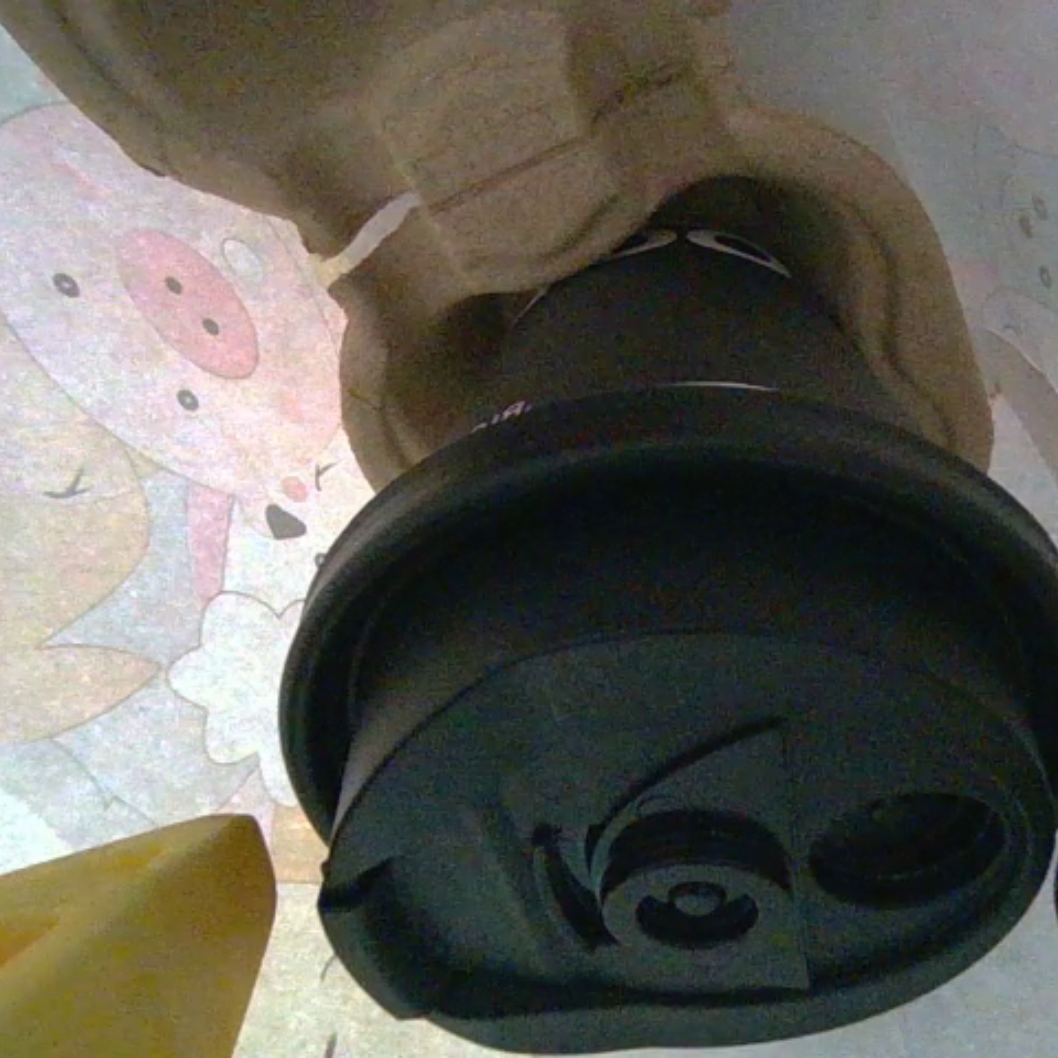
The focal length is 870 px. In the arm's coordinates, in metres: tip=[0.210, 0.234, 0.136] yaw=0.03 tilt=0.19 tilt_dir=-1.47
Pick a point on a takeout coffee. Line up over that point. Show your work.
Takeout coffee: at (693, 728)
Where the gripper would land: (662, 858)
Error right in the picture ≈ 0.003 m
Error up in the picture ≈ 0.029 m
Picture right, in the arm's axes = (cos(yaw), sin(yaw)) = (cos(0.03), sin(0.03)) = (1.000, 0.030)
Picture up, in the arm's axes = (-sin(yaw), cos(yaw)) = (-0.030, 1.000)
Move = error right × picture right + error up × picture up = 0.003 × (1.000, 0.030) + 0.029 × (-0.030, 1.000) = (0.002, 0.029) m
Goal = tip + move = (0.210, 0.234) + (0.002, 0.029) = (0.212, 0.263) m
Distance to move = √(0.002² + 0.029²) = 0.029 m
Lined up before the move (within 0.02 m)? 0.029 ≥ 0.02, so no
